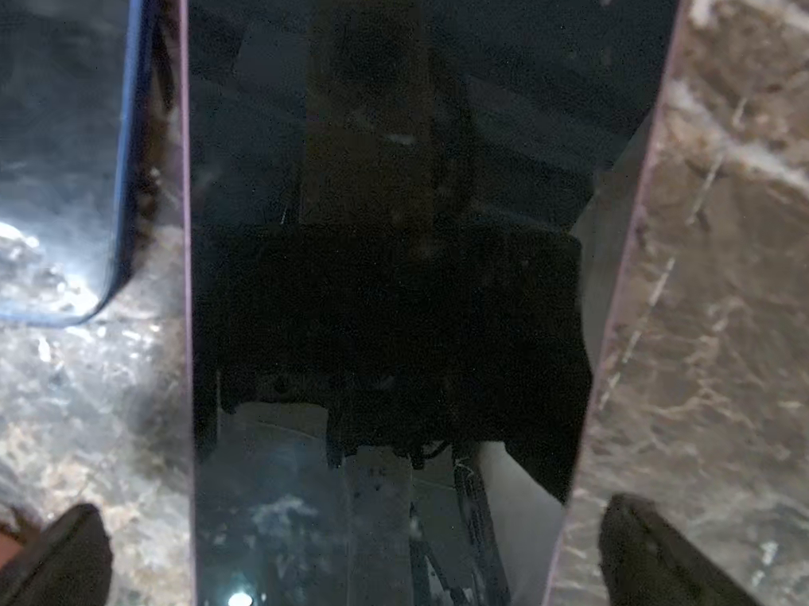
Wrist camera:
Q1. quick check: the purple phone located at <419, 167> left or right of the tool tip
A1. Right, no doubt.

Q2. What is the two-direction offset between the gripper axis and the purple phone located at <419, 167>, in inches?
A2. Move 0.4in to the right and 2.3in up.

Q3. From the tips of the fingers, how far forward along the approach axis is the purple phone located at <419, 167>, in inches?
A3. Roughly 0.6in.

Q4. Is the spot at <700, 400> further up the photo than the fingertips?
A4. Yes.

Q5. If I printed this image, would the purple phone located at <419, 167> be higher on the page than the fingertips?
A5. Yes.

